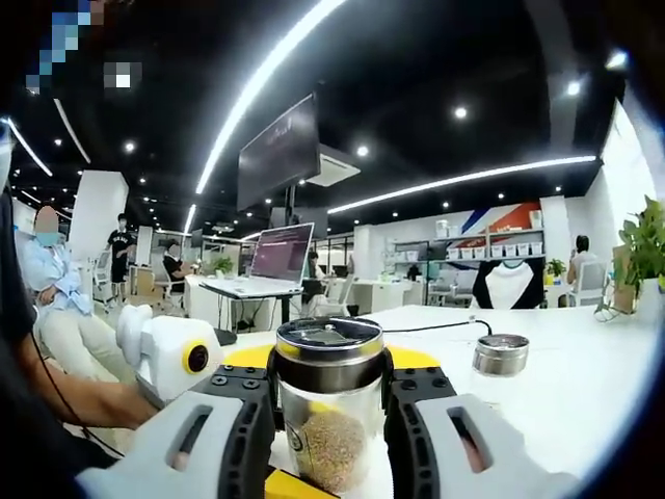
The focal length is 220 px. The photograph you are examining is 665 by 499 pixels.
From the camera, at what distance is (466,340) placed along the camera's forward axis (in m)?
0.468

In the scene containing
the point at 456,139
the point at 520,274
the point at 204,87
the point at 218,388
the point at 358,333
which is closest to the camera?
the point at 218,388

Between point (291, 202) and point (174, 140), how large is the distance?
2803 millimetres

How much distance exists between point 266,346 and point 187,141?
11.137 ft

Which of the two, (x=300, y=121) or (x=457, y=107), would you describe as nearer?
(x=300, y=121)

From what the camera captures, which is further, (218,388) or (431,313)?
(431,313)

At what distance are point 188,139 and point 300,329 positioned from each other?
334.0 centimetres

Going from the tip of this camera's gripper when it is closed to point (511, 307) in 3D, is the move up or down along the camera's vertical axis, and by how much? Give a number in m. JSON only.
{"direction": "down", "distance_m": 0.225}

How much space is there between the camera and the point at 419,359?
0.086 meters

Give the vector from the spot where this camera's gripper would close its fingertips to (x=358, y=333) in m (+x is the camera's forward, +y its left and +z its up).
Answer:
(-0.031, -0.001, 0.017)

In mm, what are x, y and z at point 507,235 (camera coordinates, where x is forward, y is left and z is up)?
(3247, -3398, 287)

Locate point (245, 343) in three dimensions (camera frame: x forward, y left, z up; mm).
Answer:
(460, 203, -221)

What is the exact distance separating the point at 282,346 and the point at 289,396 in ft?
0.087

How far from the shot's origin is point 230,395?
0.058 meters

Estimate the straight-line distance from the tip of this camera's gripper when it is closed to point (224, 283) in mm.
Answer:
731

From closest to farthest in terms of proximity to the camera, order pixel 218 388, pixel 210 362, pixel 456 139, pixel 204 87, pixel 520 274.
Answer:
pixel 218 388 < pixel 210 362 < pixel 520 274 < pixel 204 87 < pixel 456 139

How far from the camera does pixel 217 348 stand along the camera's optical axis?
0.146m

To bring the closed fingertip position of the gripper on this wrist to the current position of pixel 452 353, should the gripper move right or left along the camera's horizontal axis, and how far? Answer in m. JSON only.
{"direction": "right", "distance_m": 0.256}

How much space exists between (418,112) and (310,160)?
2191 millimetres

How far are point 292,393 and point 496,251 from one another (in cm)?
456.6

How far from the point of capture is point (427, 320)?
29.67 inches

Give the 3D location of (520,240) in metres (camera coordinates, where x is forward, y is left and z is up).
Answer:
(3.026, -3.562, 0.182)

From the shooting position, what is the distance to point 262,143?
33.27 inches

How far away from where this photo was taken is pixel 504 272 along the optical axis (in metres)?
0.911

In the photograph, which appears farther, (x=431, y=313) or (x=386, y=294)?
(x=386, y=294)

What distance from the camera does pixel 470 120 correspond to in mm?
1952

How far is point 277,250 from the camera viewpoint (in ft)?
2.769
